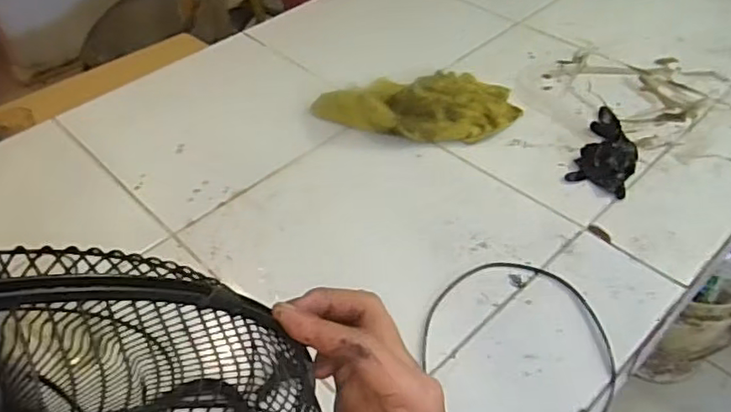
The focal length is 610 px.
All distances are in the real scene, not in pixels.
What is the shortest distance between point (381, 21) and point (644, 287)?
79.6 centimetres

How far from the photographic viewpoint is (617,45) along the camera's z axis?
121.9cm

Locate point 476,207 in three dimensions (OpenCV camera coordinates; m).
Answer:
(0.161, 0.002, 0.888)

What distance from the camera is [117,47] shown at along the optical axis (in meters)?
2.30

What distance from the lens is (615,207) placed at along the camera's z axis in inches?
34.32

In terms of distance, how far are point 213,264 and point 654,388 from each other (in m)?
1.34

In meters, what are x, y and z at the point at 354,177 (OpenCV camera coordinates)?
(-0.016, -0.043, 0.942)

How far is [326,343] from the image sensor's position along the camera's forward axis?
29.4cm

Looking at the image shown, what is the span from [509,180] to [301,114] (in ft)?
1.27

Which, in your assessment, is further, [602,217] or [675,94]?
[675,94]

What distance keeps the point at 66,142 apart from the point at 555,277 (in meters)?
0.81

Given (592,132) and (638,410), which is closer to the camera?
(592,132)

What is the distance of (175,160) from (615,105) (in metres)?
0.75

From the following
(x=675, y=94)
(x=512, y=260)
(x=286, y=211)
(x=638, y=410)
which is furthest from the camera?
(x=638, y=410)

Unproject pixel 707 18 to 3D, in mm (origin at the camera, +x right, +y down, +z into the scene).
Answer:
(723, -395, 1293)

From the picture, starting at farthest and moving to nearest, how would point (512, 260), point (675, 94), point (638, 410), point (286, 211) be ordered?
point (638, 410), point (675, 94), point (286, 211), point (512, 260)

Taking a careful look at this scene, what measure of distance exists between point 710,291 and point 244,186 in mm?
1113

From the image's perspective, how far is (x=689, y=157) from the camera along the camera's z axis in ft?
3.04

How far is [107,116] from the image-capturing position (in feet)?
3.64

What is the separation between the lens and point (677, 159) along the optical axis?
3.037 ft

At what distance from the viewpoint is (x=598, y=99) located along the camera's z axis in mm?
1056

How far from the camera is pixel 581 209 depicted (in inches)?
33.96

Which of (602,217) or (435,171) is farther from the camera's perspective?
(435,171)
